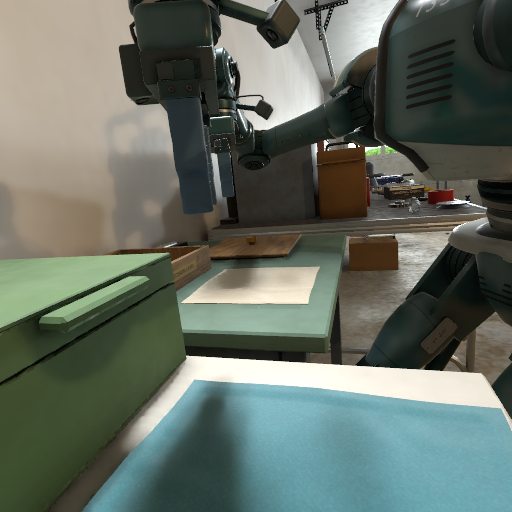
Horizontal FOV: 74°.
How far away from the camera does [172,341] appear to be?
34.9cm

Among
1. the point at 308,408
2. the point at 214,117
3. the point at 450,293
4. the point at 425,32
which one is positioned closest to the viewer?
the point at 308,408

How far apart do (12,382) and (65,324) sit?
0.131 ft

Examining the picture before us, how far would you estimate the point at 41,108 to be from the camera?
25.07 inches

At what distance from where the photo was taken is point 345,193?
1.157 metres

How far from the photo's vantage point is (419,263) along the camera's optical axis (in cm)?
316.3

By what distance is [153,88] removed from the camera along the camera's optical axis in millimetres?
225

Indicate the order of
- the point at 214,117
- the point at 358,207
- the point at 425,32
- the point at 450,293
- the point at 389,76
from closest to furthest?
the point at 425,32
the point at 389,76
the point at 214,117
the point at 450,293
the point at 358,207

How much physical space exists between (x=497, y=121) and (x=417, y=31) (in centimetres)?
14.6

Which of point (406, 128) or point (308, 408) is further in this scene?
point (406, 128)

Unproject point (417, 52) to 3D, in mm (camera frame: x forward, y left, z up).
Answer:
(415, -198, 250)

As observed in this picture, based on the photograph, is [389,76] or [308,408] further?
[389,76]

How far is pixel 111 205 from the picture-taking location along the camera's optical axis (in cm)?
80.8

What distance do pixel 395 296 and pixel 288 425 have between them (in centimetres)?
237.3

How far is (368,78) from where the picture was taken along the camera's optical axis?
0.603 metres

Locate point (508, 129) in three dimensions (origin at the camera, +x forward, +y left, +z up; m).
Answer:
(0.395, -0.295, 0.148)

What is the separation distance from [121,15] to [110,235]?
0.571m

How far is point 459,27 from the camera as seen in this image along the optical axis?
0.380m

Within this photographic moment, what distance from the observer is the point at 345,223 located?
1084mm

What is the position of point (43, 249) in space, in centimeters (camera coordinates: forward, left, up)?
(63.1, 39.6, 1.2)

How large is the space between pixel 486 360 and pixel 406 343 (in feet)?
3.909

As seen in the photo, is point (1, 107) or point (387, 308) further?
point (387, 308)

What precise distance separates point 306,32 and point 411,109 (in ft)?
13.013
